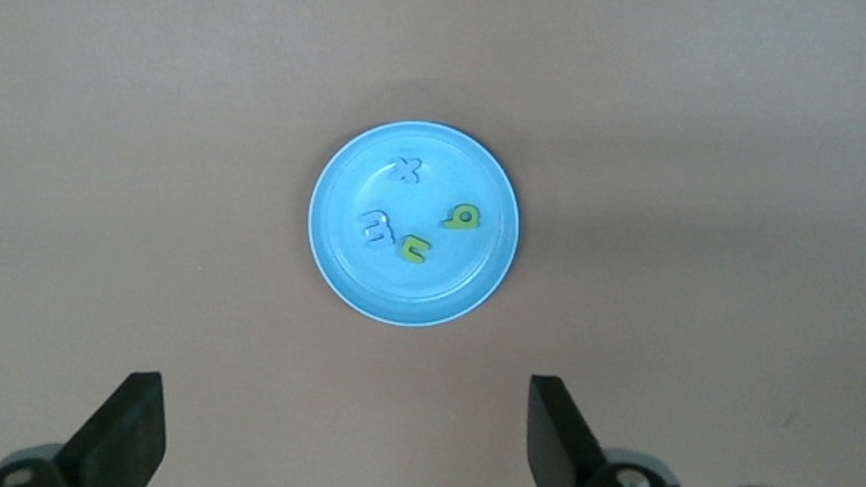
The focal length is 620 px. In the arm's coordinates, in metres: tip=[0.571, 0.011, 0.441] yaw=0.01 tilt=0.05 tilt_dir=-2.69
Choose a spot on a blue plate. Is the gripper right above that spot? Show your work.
Blue plate: pixel (413, 209)
Spot straight below the gripper: (396, 189)
Offset right in the image ≈ 0.017 m
Offset up in the image ≈ -0.021 m
Image right, in the arm's axes = (cos(yaw), sin(yaw)) = (cos(0.01), sin(0.01)) = (1.000, 0.010)
Image up, in the arm's axes = (-sin(yaw), cos(yaw)) = (-0.010, 1.000)
Move = offset right × image right + offset up × image up = 0.017 × (1.000, 0.010) + (-0.021) × (-0.010, 1.000) = (0.017, -0.021) m
Goal = tip + move = (0.571, 0.011) + (0.017, -0.021) = (0.588, -0.010) m
Distance to move = √(0.017² + (-0.021)²) = 0.027 m
Lined up (within 0.02 m)? 0.027 ≥ 0.02, so no
